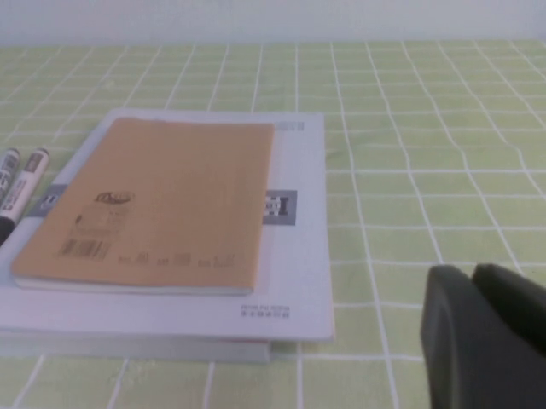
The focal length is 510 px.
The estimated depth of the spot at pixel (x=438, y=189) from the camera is 41.3cm.
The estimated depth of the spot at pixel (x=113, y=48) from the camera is 73.6cm.
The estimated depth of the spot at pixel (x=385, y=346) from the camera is 28.7cm.
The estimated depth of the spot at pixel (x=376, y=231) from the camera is 37.1cm.
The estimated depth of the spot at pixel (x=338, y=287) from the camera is 32.6cm.
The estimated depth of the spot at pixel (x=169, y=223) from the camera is 34.0cm.
